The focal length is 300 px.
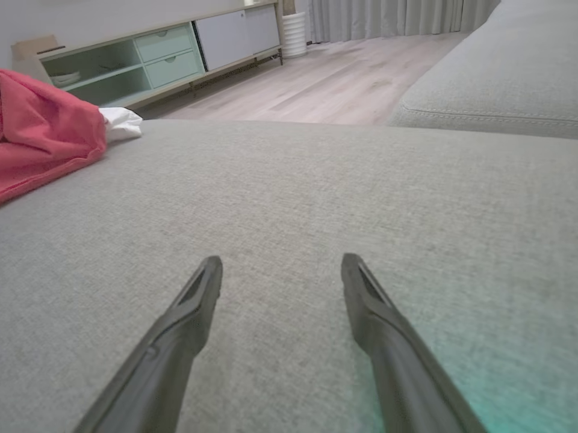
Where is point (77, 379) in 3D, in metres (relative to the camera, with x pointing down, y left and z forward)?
(0.059, 0.076, 0.098)

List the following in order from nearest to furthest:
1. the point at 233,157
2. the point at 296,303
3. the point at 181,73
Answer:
1. the point at 296,303
2. the point at 233,157
3. the point at 181,73

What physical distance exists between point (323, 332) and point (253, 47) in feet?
9.21

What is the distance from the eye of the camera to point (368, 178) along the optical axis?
0.577 ft

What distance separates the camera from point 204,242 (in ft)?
0.49

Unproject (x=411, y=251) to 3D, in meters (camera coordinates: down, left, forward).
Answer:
(0.014, -0.049, 0.120)

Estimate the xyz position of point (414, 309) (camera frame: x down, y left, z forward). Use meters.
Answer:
(0.031, -0.042, 0.098)

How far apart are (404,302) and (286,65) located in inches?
117.86

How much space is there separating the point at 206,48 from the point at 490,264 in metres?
2.43

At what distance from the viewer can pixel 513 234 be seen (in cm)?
11.9

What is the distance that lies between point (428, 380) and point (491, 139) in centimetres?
19.7

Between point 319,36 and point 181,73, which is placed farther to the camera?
point 319,36

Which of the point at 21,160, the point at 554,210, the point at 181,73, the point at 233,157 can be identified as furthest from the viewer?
the point at 181,73

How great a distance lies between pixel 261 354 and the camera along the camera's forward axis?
0.306ft

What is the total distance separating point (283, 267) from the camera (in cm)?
12.4

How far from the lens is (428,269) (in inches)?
4.37

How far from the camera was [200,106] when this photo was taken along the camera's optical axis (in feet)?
6.77

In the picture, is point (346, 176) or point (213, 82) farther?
point (213, 82)

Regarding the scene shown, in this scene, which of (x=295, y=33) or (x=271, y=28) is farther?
(x=295, y=33)

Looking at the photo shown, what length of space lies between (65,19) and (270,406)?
2429 mm

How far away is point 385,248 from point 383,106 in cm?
150.2

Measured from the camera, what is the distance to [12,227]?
0.21 meters

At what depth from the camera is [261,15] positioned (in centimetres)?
250.4
